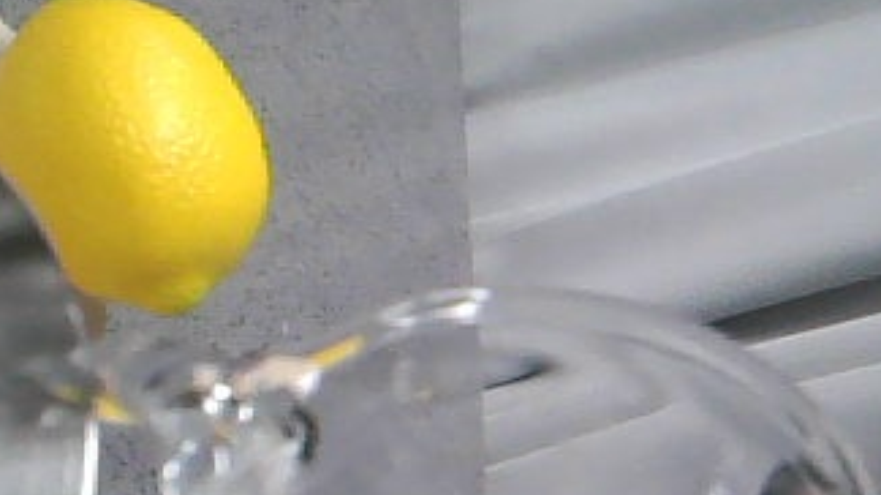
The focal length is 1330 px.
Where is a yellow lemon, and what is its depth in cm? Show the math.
Pixel: (123, 131)
Edge pixels: (40, 9), (219, 278)
Size in the image = √((219 − 40)² + (278 − 9)²) = 323 px
True size ≈ 8.1 cm
Distance = focal length × true size / size in the image = 1330 × 8.1 / 323 = 33.4 cm
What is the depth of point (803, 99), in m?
0.746
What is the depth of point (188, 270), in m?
0.336
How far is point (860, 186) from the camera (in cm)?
66.9
